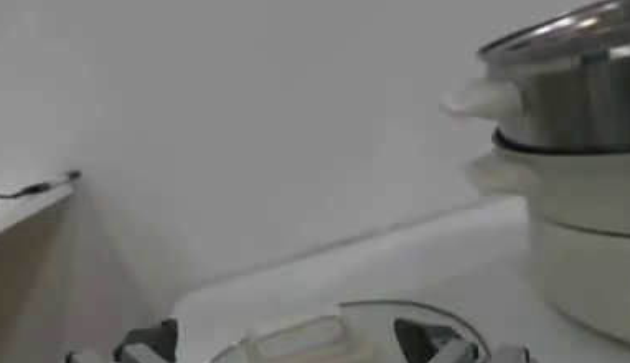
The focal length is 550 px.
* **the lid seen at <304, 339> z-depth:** 45 centimeters
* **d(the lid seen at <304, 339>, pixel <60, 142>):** 49 centimeters
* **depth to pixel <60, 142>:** 74 centimeters
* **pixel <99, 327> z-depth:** 79 centimeters
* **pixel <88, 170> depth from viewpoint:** 74 centimeters
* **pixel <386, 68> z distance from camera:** 72 centimeters
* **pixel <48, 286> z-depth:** 78 centimeters
